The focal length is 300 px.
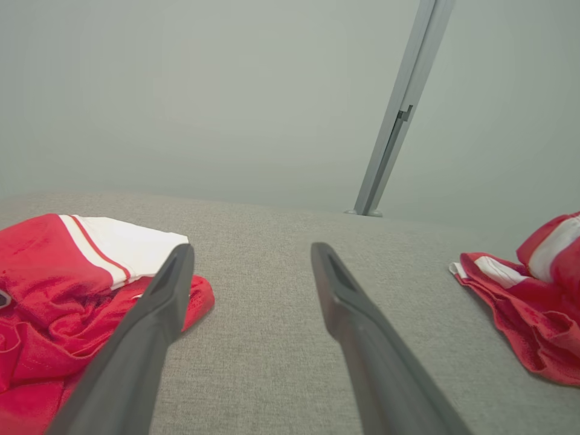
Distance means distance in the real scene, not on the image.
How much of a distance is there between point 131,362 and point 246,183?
2.200 feet

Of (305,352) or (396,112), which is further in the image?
(396,112)

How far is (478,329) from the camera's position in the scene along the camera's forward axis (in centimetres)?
27.7

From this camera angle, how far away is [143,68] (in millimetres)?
558

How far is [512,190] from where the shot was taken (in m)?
0.827

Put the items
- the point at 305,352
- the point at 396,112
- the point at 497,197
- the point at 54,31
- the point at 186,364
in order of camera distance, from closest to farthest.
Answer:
the point at 186,364
the point at 305,352
the point at 54,31
the point at 396,112
the point at 497,197

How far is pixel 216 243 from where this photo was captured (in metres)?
0.323

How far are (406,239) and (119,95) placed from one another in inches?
23.61

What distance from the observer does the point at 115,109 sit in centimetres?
58.7

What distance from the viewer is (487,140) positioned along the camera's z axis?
0.749 meters

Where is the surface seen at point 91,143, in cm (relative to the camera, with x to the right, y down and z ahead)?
(-44.2, -16.5, 61.5)

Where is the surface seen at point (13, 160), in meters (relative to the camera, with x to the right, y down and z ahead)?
(-0.631, -0.130, 0.603)

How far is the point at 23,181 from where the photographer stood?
0.632 metres

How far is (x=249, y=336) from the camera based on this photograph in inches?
8.80

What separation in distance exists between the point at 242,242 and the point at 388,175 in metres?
0.545

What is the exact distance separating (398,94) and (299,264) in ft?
1.724

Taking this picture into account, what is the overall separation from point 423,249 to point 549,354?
166mm

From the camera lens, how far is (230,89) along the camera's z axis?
0.605m

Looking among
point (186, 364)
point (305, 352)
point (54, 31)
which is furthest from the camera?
point (54, 31)

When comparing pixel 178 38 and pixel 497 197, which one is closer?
pixel 178 38

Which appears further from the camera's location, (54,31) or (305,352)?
(54,31)

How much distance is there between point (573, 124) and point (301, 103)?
2.162ft

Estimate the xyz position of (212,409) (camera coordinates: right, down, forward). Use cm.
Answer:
(-4.7, 11.5, 17.6)
